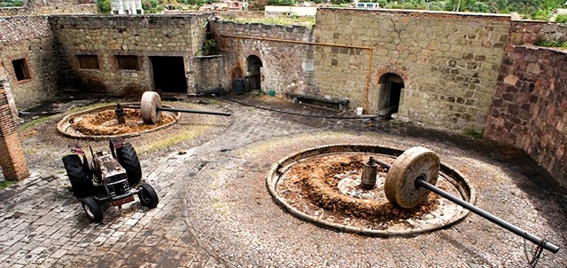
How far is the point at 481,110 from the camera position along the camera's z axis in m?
13.5

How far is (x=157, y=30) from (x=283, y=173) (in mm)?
11340

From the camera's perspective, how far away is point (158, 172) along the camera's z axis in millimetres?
10812

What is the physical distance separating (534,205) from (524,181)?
138cm

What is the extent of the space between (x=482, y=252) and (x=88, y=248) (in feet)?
26.2

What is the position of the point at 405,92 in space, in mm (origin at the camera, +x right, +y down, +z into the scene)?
(4982, -1685, 14984)

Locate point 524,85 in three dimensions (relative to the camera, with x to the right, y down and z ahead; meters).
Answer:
(8.02, -1.60, 12.17)

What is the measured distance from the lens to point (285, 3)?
44.3m

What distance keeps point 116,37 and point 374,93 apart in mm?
12919

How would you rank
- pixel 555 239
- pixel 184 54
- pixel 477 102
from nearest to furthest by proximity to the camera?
pixel 555 239 < pixel 477 102 < pixel 184 54

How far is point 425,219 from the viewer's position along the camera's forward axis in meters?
8.57

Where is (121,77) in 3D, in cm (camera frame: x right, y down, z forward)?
(-847, -295, 1919)

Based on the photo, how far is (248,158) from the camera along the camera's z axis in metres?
11.7

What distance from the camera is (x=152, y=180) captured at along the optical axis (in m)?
10.3

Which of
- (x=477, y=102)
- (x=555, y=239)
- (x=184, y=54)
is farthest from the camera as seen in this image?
(x=184, y=54)

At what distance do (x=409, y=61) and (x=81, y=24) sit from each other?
15785 millimetres

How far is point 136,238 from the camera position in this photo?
7.87 meters

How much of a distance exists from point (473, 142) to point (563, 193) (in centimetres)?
388

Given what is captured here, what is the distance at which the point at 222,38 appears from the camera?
19297 millimetres

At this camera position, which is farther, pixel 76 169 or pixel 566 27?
pixel 566 27

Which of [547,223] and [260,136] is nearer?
[547,223]

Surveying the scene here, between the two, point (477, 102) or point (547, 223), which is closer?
point (547, 223)

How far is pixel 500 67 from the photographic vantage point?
12.7 meters
